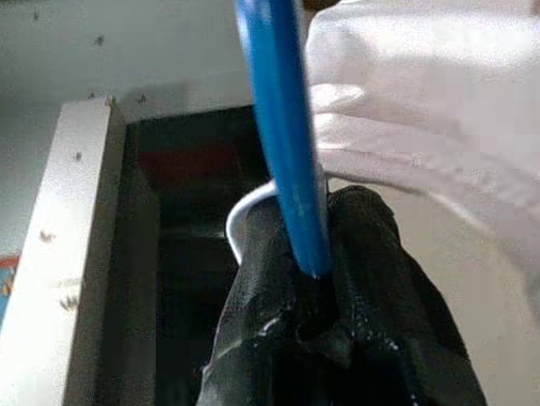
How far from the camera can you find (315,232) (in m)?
0.061

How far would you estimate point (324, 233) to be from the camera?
0.204 ft

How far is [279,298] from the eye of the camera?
0.206 ft

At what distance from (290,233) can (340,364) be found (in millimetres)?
20

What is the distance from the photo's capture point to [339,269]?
0.065m

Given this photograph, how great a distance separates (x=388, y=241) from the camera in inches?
2.72

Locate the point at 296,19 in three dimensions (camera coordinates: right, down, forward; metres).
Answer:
(0.003, -0.022, 0.050)

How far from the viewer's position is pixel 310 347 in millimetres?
62

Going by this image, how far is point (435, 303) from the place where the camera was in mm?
63

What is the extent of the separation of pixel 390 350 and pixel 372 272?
0.037 feet

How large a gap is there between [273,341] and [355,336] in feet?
0.037

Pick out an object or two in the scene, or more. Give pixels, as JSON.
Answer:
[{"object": "garment", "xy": [464, 90]}, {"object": "blue hanger", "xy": [271, 90]}]

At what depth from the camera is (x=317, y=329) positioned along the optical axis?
0.064 m

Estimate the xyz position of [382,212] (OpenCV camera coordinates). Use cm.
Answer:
(2.1, 0.2, 7.9)
